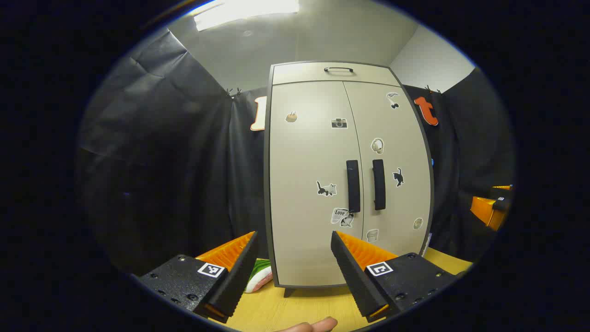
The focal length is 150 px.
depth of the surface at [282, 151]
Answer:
376mm
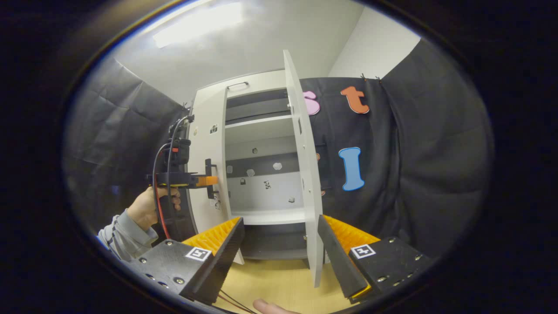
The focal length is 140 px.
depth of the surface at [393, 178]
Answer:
696mm
